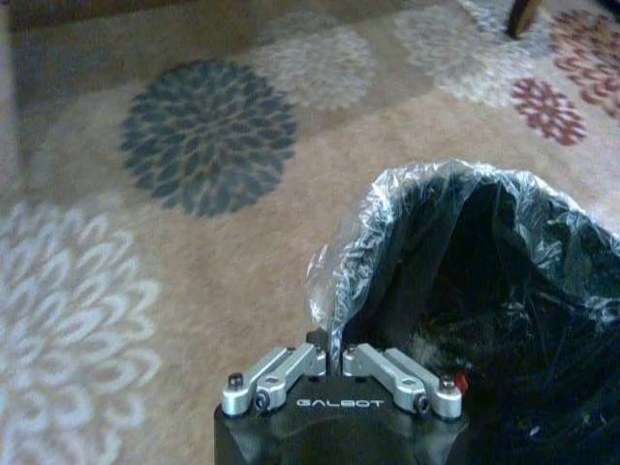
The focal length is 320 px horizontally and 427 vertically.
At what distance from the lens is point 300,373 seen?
148 mm

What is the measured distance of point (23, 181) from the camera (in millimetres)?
567

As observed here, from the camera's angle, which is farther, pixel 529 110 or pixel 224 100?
pixel 529 110

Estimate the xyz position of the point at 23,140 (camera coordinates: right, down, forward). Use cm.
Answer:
(-56.2, -13.3, 60.4)

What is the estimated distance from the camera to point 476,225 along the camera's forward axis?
22.9 centimetres

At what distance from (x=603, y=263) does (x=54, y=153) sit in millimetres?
805

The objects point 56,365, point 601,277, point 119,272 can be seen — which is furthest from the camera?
point 119,272

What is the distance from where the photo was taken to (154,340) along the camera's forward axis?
1.598 ft

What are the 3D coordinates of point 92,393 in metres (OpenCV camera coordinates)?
(-0.318, 0.173, 0.446)

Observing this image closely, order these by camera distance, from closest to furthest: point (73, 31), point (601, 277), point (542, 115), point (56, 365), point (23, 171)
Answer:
point (601, 277), point (56, 365), point (23, 171), point (73, 31), point (542, 115)

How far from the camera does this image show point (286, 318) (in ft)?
1.748

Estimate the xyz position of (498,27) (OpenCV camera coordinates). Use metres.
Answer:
(0.610, -0.512, 1.037)

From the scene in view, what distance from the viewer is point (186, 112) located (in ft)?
2.276

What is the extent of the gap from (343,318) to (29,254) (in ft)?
1.952

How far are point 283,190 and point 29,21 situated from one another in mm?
688

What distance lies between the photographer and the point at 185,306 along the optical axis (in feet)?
1.693

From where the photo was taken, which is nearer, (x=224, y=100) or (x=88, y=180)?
(x=88, y=180)

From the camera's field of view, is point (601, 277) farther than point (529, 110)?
No

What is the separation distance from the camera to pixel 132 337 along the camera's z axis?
0.484 meters

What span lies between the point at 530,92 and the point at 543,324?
891mm

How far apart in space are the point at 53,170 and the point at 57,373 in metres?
0.301

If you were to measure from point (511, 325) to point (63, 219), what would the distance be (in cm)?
67.4

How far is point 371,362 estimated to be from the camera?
148mm
